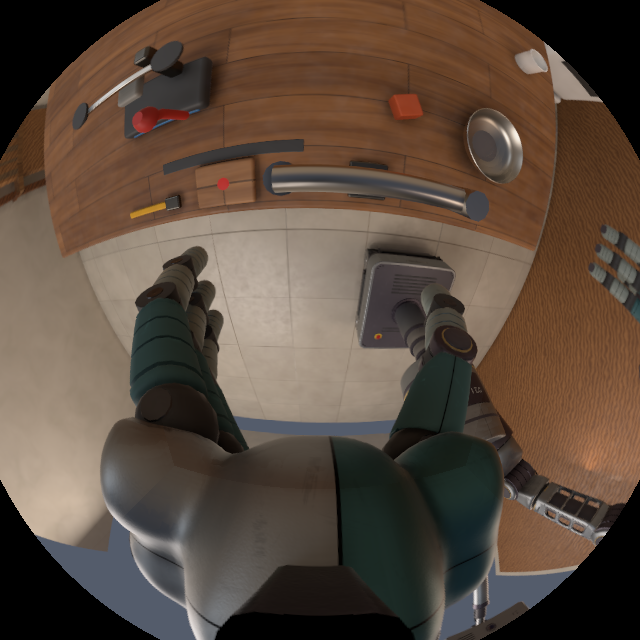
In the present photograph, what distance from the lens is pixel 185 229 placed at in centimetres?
117.3

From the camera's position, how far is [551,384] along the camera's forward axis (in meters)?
0.967

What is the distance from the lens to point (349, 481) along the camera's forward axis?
3.0 centimetres

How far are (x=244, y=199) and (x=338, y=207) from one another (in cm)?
20.0

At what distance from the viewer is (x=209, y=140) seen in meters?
0.301

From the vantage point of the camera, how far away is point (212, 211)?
0.406 metres

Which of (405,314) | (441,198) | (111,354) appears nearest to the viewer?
(441,198)

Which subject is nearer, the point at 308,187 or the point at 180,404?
the point at 180,404

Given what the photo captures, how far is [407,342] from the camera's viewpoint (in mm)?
1066

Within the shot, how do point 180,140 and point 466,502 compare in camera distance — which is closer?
point 466,502

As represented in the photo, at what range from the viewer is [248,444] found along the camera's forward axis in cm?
287.3

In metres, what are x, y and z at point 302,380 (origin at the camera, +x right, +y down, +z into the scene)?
(-0.178, 0.616, 2.129)

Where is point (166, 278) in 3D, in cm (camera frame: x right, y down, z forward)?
(-9.9, -2.7, 11.2)

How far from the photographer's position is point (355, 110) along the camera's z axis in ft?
0.904

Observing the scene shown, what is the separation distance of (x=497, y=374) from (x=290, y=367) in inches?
86.60

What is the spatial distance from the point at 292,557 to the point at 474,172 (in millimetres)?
608

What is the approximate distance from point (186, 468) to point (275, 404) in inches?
105.23

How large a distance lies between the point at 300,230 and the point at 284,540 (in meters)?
1.338

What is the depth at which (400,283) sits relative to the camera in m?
1.128

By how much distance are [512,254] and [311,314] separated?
5.791 feet

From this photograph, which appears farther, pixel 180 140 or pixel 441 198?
pixel 180 140

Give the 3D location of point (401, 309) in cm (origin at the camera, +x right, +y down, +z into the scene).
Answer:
(46.9, -6.0, 117.9)

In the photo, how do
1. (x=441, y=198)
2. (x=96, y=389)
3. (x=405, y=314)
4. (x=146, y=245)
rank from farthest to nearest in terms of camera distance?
(x=96, y=389) > (x=146, y=245) > (x=405, y=314) > (x=441, y=198)
